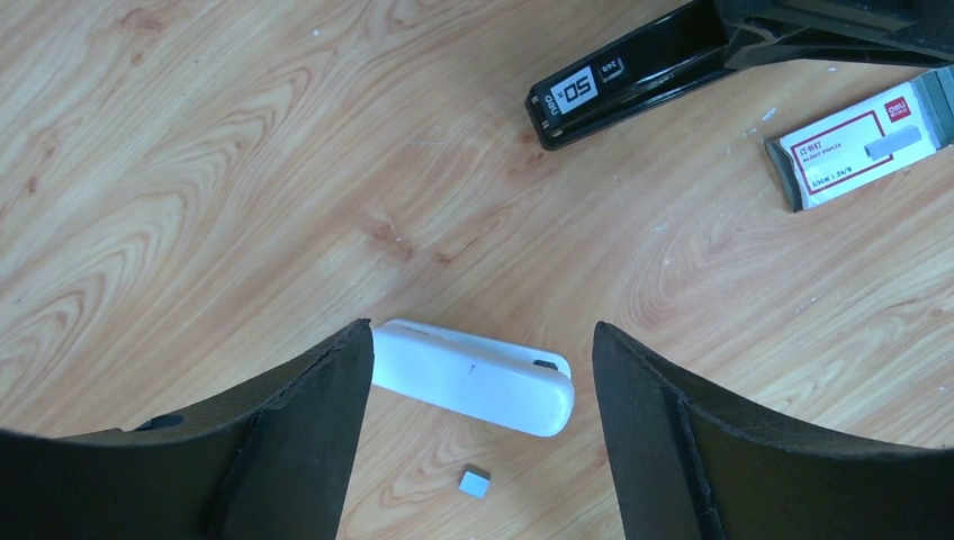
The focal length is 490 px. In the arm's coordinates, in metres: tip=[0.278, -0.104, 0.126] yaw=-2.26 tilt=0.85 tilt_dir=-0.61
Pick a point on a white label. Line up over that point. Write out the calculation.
White label: at (574, 90)
Where the gripper would land: (501, 296)
Gap right in the image: about 0.034 m
Gap up in the image: about 0.098 m
Image right, in the arm's axes = (cos(yaw), sin(yaw)) = (cos(-2.26), sin(-2.26)) = (-0.636, -0.772)
Image up, in the arm's axes = (-sin(yaw), cos(yaw)) = (0.772, -0.636)
Move = gap right * image right + gap up * image up = 0.034 * (-0.636, -0.772) + 0.098 * (0.772, -0.636) = (0.054, -0.089) m
New position = tip + move = (0.278, -0.104) + (0.054, -0.089) = (0.332, -0.193) m
Distance to move = sqrt(0.054^2 + (-0.089)^2) = 0.104 m
Lined up already (within 0.02 m)? 0.104 >= 0.02, so no
